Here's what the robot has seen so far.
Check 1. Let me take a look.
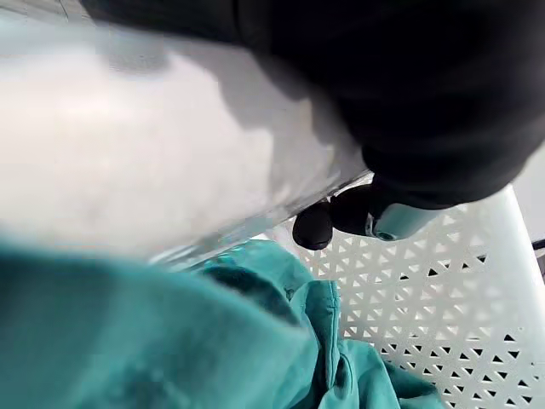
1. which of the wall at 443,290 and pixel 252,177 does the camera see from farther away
the wall at 443,290
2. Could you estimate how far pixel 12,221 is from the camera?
approx. 4 cm
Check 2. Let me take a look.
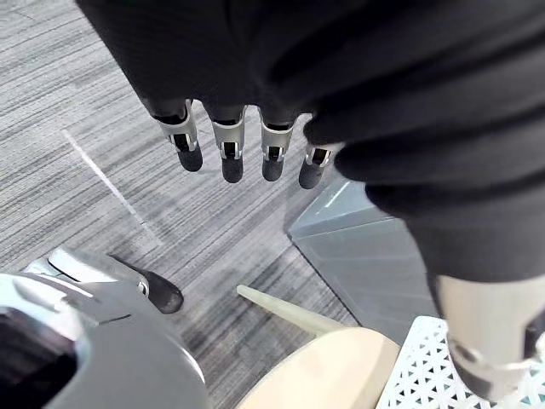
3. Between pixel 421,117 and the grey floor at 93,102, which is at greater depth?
the grey floor at 93,102
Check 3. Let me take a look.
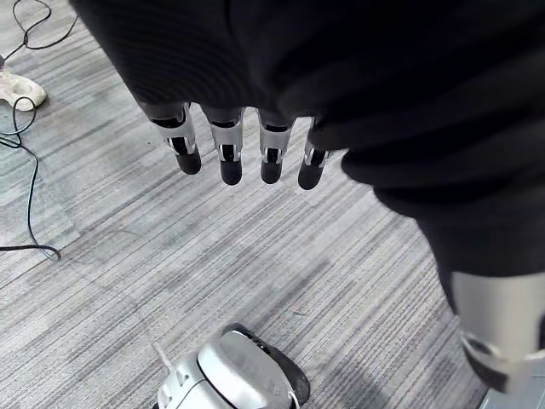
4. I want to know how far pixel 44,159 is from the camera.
approx. 68 cm
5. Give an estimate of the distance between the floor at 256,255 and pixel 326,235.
approx. 17 cm
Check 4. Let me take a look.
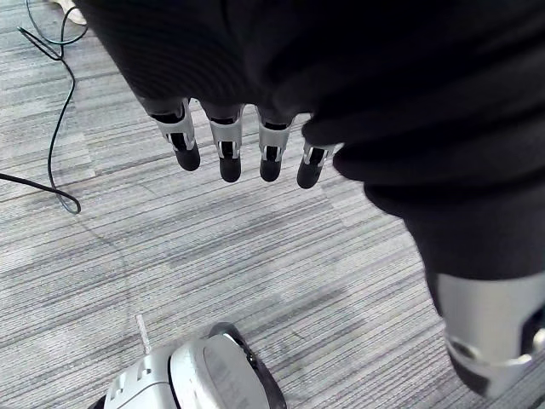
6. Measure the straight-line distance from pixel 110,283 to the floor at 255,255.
approx. 26 cm
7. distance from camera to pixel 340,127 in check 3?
approx. 6 cm
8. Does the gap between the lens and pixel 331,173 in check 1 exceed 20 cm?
no
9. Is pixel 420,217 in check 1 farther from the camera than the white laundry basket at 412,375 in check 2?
no
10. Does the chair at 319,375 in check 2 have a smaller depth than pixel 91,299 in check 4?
yes
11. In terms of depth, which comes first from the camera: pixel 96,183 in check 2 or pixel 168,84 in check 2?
pixel 168,84 in check 2
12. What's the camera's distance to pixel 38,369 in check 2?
approx. 14 cm
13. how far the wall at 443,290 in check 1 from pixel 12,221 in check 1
approx. 19 cm
